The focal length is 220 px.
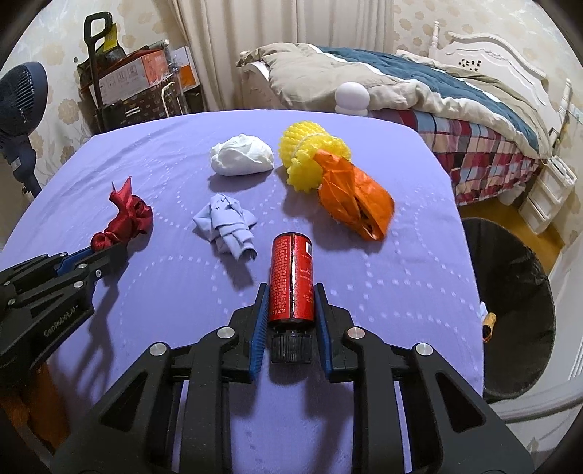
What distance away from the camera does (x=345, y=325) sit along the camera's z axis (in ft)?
0.278

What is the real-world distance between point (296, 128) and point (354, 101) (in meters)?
0.202

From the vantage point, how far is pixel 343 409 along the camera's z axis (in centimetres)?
8.6

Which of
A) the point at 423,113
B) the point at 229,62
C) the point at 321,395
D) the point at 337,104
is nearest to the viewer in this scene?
the point at 321,395

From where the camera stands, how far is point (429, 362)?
0.057 metres

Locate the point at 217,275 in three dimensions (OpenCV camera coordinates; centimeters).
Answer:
(-5.0, 2.7, 14.1)

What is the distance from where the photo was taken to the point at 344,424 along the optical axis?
8.0 centimetres

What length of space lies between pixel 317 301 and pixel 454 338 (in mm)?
93

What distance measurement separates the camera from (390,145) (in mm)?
245

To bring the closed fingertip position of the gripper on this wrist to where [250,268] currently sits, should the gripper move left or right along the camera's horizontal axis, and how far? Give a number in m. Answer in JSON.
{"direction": "left", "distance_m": 0.028}

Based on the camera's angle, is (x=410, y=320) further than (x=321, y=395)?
Yes

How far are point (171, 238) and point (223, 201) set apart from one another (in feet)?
0.178

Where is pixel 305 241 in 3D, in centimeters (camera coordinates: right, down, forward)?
(0.7, 0.3, 12.8)

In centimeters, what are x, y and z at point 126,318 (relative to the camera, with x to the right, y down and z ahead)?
(-11.7, 5.9, 11.8)

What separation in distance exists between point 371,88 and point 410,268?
37.3cm

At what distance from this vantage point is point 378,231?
5.57 inches

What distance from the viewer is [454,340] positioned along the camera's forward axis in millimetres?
99

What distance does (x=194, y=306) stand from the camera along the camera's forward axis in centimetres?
12.7

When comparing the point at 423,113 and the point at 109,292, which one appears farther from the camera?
the point at 423,113

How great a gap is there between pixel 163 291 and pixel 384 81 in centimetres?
49.4

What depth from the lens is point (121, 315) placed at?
119mm

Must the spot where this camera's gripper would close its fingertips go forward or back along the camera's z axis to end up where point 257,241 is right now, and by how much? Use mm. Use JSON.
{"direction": "forward", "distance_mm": 29}

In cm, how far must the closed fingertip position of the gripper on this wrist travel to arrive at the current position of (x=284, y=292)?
2.4

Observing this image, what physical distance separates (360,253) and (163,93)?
1238 mm

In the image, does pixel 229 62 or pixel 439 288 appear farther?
pixel 229 62

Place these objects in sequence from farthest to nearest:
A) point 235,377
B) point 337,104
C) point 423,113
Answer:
point 423,113, point 337,104, point 235,377

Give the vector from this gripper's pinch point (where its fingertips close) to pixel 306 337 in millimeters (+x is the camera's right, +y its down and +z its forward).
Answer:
(6, 13, -29)
